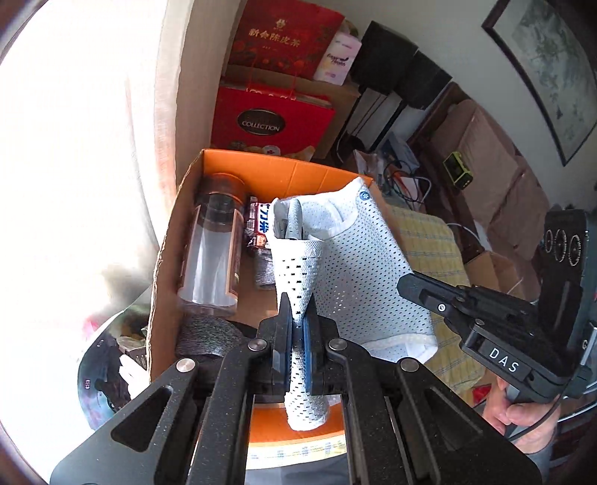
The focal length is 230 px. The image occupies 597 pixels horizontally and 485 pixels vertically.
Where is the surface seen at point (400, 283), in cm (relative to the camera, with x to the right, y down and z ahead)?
(7.7, 3.2, 15.4)

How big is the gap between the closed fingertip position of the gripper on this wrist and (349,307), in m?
0.06

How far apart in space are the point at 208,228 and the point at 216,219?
1.3cm

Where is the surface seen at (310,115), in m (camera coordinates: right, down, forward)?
(0.034, -0.295, 0.489)

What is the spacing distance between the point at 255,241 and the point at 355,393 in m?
0.21

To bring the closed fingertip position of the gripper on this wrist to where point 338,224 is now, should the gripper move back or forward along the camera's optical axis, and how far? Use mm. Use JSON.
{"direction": "forward", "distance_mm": 50}

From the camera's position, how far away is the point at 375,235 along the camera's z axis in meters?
0.17

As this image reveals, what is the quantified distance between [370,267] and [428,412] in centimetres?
12.9

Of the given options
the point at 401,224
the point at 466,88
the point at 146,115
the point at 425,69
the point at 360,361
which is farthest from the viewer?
the point at 466,88

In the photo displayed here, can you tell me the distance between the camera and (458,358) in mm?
313

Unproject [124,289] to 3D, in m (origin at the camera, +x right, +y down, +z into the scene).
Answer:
(-0.381, 0.110, 0.399)

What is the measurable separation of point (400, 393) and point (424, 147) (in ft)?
3.67

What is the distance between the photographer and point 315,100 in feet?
1.57

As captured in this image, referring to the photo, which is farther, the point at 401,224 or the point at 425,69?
the point at 425,69

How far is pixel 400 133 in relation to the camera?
3.317 feet

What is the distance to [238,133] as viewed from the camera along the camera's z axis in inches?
20.14

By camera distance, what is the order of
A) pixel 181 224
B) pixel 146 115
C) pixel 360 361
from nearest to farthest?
1. pixel 360 361
2. pixel 146 115
3. pixel 181 224

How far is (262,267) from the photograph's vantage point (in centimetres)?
26.9

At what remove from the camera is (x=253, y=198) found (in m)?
0.30

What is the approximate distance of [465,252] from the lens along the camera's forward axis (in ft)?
1.94

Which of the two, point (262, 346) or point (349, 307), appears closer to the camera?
point (262, 346)

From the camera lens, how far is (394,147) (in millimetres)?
980

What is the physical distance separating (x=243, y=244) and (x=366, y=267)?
5.81 inches

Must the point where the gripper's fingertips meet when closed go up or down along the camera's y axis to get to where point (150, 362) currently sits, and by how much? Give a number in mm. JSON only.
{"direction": "down", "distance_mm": 55}

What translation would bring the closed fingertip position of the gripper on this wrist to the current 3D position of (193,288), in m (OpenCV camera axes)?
(-0.096, 0.011, 0.066)

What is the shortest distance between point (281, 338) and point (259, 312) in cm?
18.8
